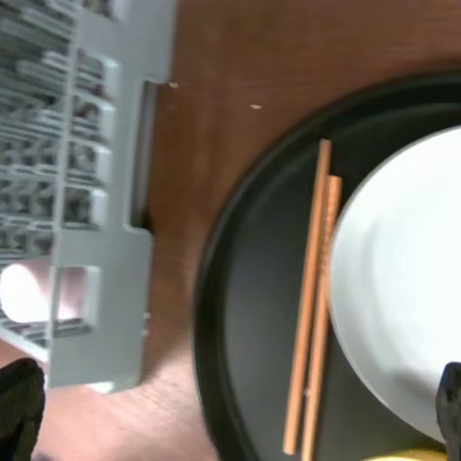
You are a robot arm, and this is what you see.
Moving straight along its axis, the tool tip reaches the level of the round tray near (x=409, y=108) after 215 mm.
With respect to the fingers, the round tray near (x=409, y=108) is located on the right.
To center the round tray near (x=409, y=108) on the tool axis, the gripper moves 113 mm right and 30 mm up.
